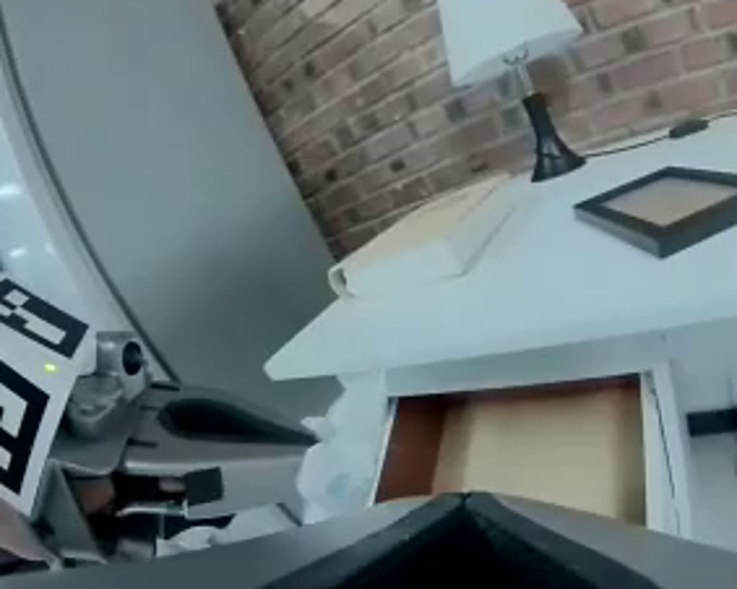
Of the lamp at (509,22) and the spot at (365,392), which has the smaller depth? the spot at (365,392)
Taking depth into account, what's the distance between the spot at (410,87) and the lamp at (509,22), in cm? roughly 34.7 cm
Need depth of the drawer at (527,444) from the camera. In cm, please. roughly 41.1 cm
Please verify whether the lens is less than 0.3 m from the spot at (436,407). nope
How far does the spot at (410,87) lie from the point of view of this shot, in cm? roughly 76.8 cm
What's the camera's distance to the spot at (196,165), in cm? roughly 77.8 cm
